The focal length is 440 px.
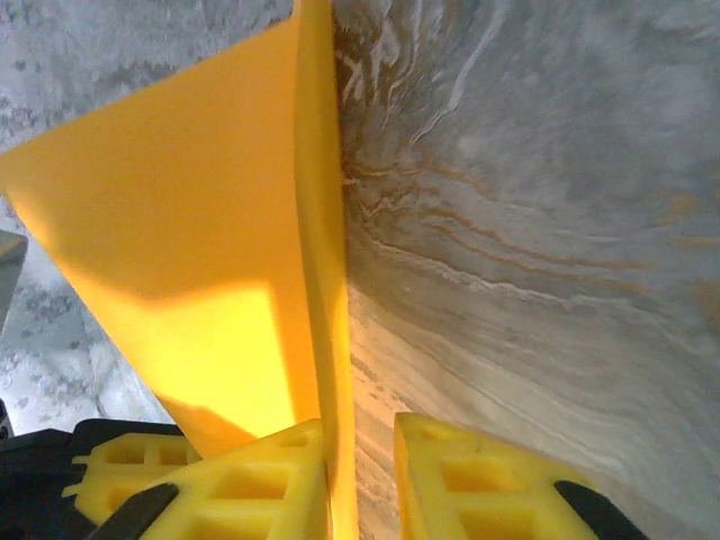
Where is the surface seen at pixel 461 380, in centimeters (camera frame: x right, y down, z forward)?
(2.1, 2.3, 9.3)

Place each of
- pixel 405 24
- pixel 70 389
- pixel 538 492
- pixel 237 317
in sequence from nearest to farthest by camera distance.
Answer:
pixel 538 492, pixel 405 24, pixel 237 317, pixel 70 389

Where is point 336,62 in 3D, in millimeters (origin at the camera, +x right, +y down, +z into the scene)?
(-6, -50, 105)

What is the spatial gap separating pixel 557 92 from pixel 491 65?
0.044ft

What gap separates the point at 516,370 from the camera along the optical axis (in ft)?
0.270

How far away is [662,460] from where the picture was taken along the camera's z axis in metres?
0.066

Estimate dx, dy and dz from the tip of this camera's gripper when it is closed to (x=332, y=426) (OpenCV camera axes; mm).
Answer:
(-7, -2, 0)

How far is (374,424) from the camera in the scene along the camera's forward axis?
12.0cm

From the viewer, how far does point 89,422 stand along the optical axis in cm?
13.1

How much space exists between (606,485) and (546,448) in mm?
11

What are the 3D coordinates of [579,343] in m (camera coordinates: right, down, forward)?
(0.036, 0.012, 0.072)

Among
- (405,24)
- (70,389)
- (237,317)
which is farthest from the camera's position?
(70,389)

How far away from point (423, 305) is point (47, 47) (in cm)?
48.8

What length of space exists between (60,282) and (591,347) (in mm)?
651

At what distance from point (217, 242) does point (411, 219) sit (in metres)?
0.062

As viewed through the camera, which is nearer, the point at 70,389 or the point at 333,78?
the point at 333,78

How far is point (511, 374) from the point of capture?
8.3 centimetres

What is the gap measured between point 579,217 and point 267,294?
85mm

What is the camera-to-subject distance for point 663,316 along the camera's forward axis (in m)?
0.062

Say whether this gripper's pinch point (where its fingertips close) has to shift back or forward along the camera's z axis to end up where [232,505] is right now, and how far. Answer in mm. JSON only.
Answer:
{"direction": "back", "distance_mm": 34}

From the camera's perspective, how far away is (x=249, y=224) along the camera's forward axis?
125mm

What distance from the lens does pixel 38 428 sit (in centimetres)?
56.2

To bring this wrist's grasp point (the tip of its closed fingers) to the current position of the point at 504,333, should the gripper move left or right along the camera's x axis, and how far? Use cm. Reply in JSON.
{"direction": "right", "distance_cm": 2.6}

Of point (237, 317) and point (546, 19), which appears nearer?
point (546, 19)

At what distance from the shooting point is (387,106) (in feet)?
0.313

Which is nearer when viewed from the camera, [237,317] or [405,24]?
[405,24]

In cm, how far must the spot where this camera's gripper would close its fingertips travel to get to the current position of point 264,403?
4.5
